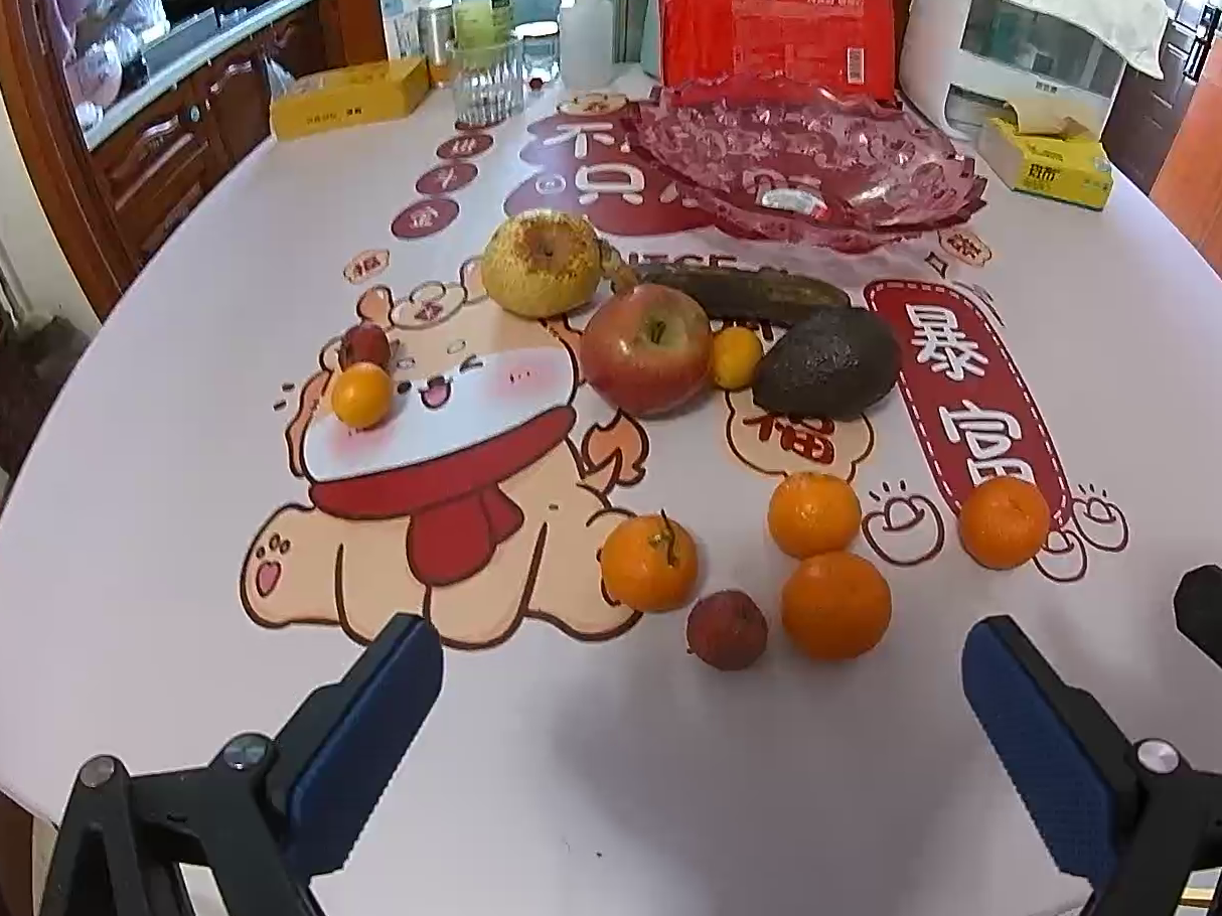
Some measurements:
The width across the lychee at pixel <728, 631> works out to 3 cm.
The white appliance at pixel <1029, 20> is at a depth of 49 cm.
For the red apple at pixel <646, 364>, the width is 6 cm.
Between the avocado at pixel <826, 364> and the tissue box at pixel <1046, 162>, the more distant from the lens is the tissue box.
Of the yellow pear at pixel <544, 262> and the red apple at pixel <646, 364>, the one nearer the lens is the red apple.
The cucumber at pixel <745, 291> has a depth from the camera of 35 cm.
